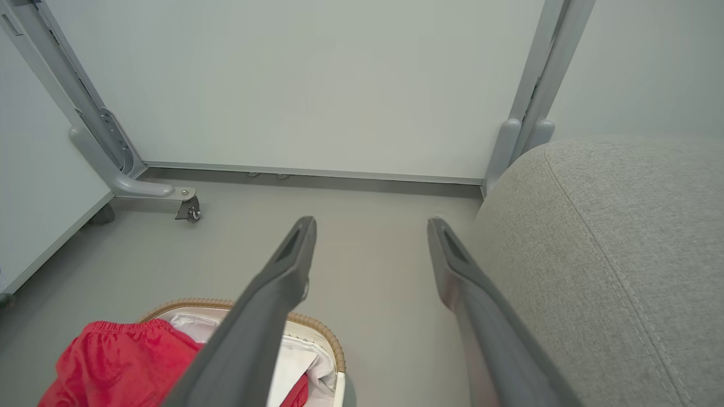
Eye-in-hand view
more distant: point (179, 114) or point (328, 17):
Point (179, 114).
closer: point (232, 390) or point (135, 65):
Point (232, 390).
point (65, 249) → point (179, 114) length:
44 centimetres.
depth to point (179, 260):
63 centimetres.
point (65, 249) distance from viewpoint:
66 centimetres.
